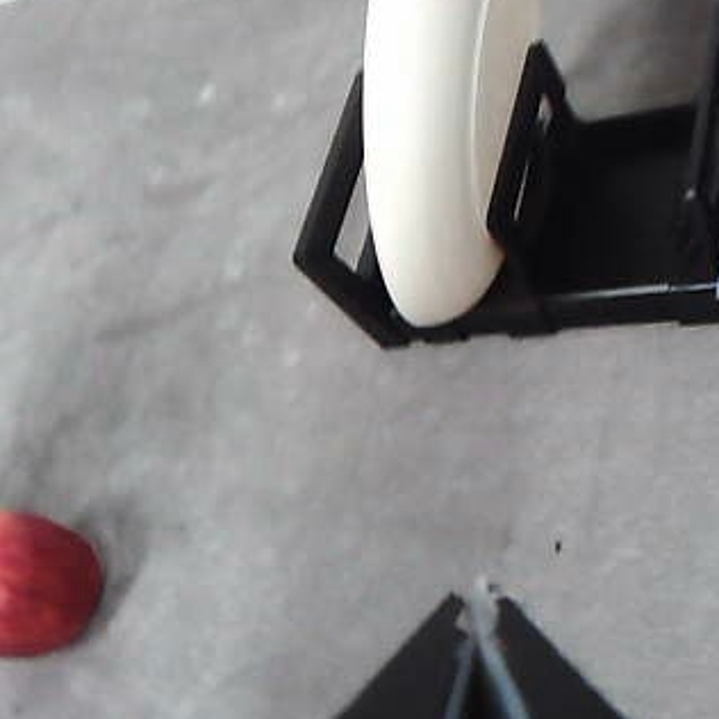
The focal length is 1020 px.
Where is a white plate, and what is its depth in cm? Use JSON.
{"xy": [451, 89], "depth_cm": 36.1}
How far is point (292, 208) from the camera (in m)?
0.618
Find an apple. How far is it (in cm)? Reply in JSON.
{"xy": [17, 583], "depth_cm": 48.7}
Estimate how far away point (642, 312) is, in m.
0.452
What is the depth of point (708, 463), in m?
0.412
